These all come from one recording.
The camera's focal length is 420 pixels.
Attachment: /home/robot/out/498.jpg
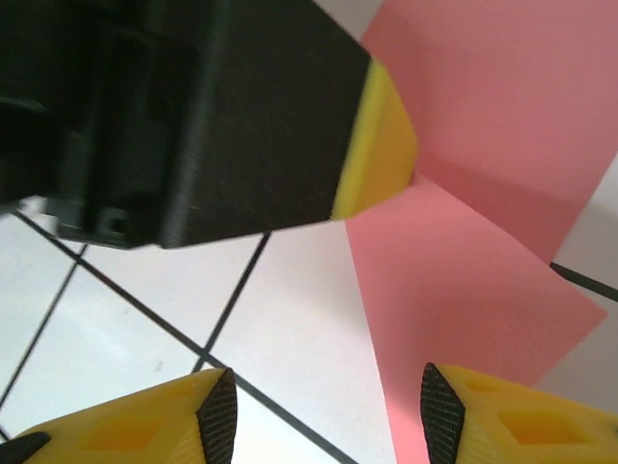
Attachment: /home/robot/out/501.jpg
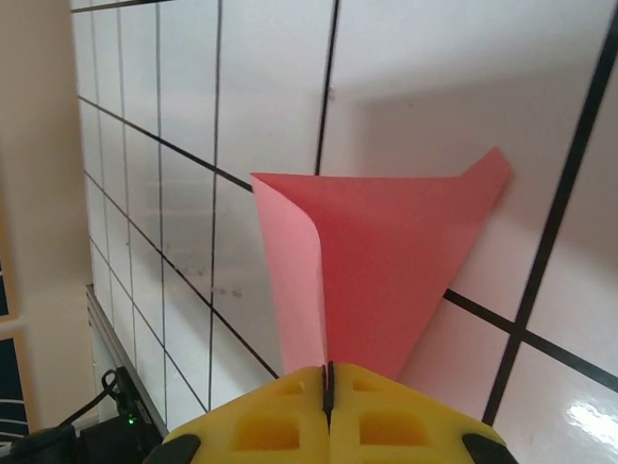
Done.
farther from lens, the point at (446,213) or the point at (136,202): point at (136,202)
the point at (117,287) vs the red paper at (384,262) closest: red paper at (384,262)
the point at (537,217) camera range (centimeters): 11.2
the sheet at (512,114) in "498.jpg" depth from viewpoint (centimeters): 16.4
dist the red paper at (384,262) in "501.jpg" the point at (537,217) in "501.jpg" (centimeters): 4.4
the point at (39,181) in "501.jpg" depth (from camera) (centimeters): 61.4
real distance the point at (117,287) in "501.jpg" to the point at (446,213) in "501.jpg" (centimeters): 50.2
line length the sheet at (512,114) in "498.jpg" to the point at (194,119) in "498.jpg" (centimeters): 13.6
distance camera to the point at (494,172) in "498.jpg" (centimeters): 16.2
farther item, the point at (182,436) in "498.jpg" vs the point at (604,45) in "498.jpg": point at (604,45) in "498.jpg"
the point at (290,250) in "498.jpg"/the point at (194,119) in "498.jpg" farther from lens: point at (290,250) in "498.jpg"
